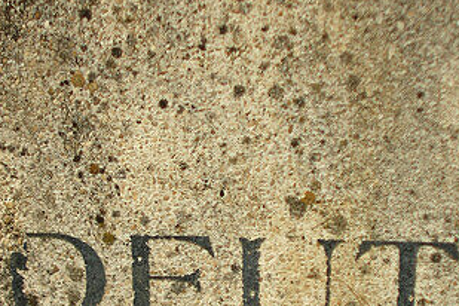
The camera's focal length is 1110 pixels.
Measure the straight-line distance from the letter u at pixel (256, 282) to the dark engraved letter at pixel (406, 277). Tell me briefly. They're about 9.0 centimeters apart.
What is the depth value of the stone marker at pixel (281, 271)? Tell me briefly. I'd estimate 66.6 centimeters.
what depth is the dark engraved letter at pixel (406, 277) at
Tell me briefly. 66.2 centimeters or so.
